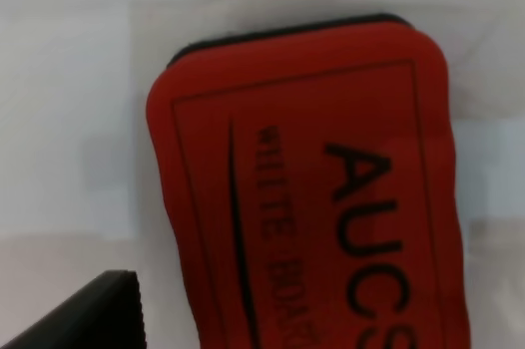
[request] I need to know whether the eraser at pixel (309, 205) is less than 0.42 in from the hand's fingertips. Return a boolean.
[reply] false
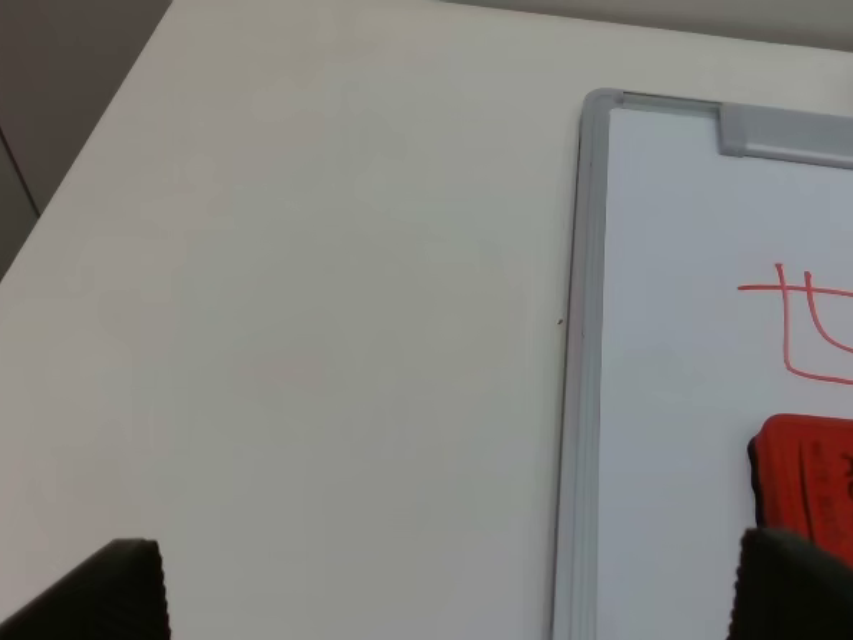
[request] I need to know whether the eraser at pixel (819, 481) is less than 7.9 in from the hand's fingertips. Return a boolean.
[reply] false
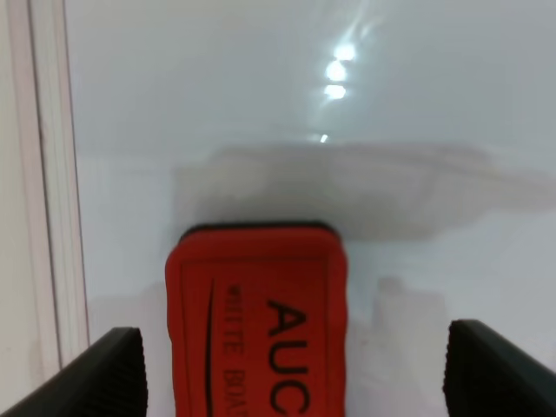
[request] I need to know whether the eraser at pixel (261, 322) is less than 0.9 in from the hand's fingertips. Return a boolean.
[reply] false
